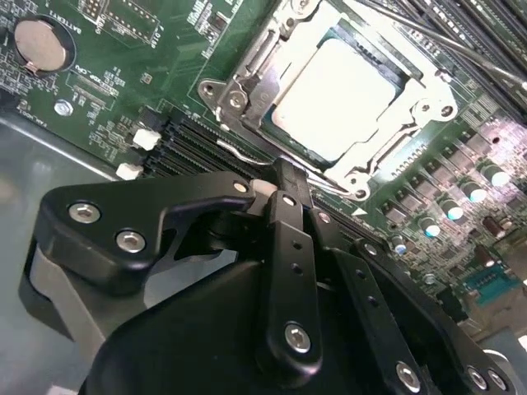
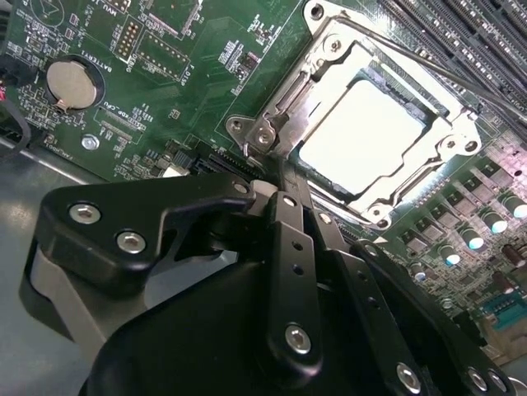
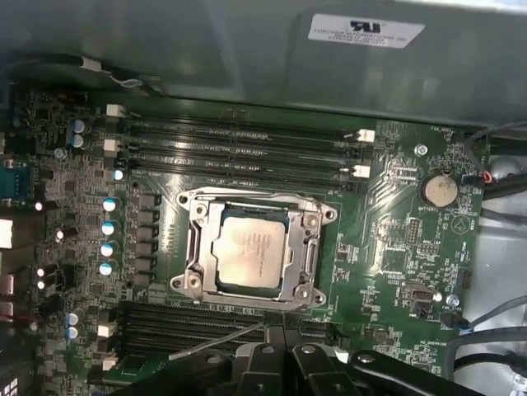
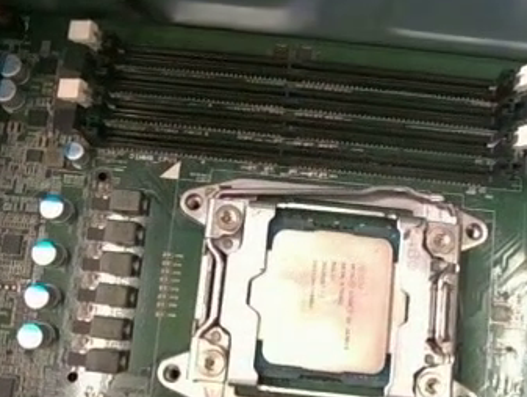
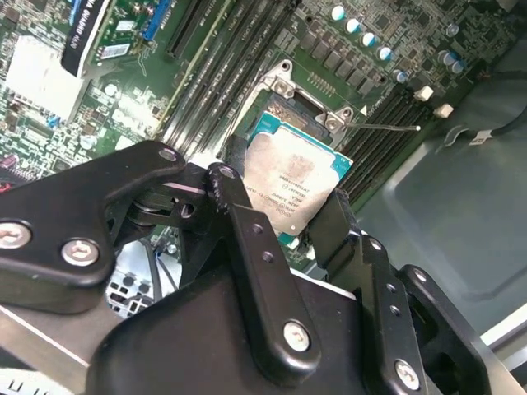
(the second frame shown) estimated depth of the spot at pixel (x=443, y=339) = 8.5 centimeters
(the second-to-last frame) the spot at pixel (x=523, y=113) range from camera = 20.0 centimeters
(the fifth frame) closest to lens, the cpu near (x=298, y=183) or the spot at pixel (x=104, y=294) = The spot at pixel (x=104, y=294)
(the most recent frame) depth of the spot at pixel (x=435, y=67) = 22.7 centimeters
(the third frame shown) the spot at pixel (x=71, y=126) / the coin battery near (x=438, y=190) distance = 23.7 centimeters
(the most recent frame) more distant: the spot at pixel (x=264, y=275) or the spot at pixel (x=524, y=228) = The spot at pixel (x=524, y=228)
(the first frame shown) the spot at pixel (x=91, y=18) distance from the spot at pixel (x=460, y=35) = 15.2 centimeters
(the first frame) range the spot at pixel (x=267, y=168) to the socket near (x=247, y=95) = 3.7 centimeters
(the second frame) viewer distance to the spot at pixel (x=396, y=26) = 12.5 centimeters
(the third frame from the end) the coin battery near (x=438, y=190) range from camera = 20.3 centimeters
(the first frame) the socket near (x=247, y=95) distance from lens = 14.4 centimeters
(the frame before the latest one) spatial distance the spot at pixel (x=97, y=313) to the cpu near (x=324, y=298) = 7.5 centimeters
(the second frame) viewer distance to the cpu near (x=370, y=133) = 14.2 centimeters
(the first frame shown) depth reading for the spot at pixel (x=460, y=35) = 13.2 centimeters
